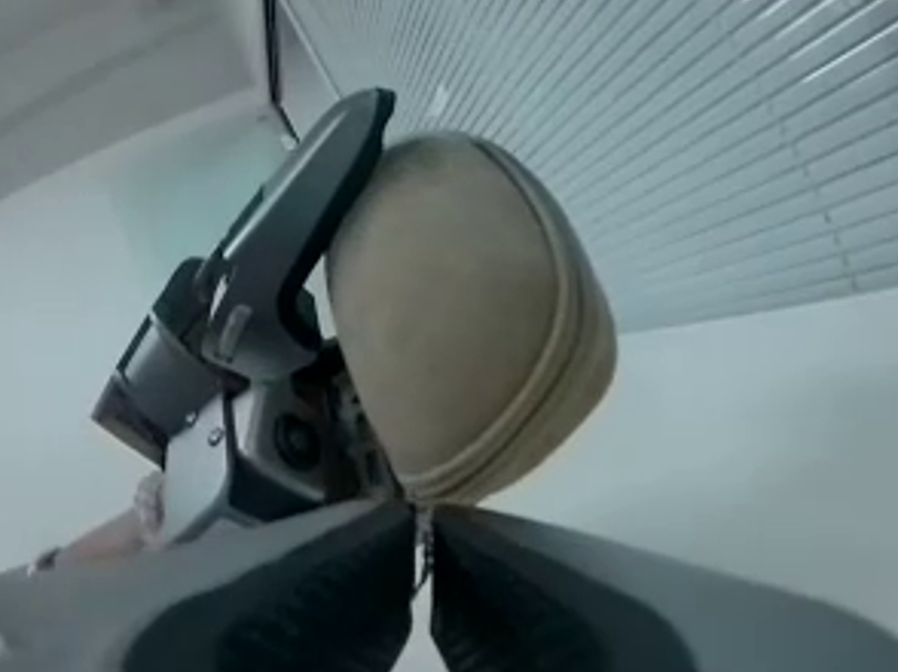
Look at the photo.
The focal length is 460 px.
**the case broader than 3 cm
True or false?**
True.

